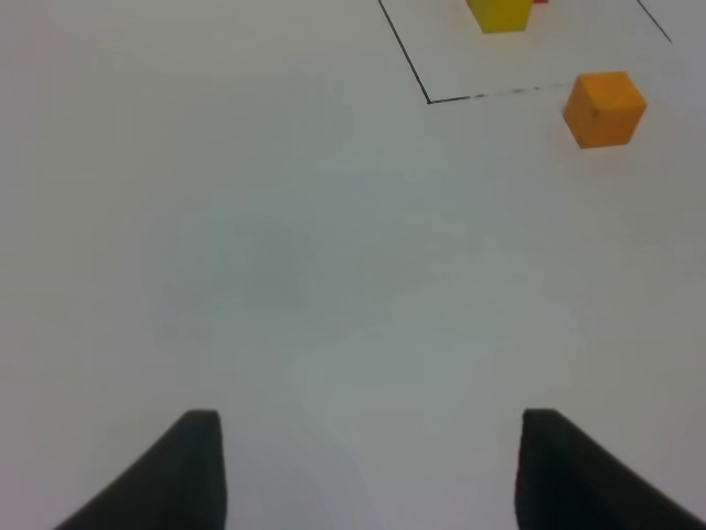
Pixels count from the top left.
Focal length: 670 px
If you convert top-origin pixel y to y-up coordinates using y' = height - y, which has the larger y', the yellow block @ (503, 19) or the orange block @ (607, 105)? the yellow block
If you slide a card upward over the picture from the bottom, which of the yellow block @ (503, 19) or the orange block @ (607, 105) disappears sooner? the orange block
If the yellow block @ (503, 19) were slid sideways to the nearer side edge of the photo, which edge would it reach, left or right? right
